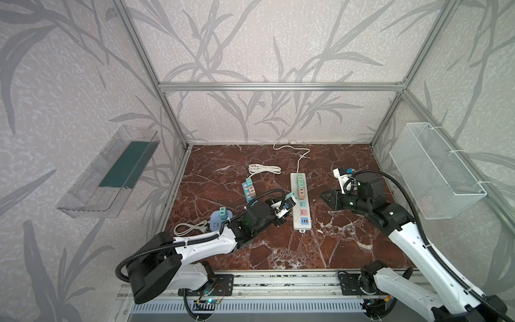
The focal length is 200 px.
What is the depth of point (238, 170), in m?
1.121
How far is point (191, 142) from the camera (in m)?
1.281
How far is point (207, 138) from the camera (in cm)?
126.8
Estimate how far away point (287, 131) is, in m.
1.228
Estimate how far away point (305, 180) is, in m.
1.039
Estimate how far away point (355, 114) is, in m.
1.136
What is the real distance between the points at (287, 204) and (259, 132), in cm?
67.9
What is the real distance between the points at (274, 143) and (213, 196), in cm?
49.5
